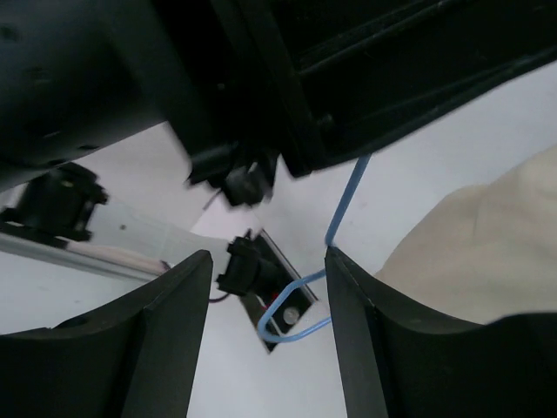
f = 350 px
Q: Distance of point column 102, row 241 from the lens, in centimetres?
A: It's 40.3 centimetres away.
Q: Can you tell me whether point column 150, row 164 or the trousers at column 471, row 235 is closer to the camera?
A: Should be the trousers at column 471, row 235.
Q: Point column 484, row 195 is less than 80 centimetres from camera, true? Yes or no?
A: Yes
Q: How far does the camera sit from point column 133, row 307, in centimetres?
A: Around 8.5 centimetres.
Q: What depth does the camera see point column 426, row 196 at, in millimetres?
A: 497 millimetres, roughly.
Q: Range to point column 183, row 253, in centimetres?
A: Looks like 46.2 centimetres.
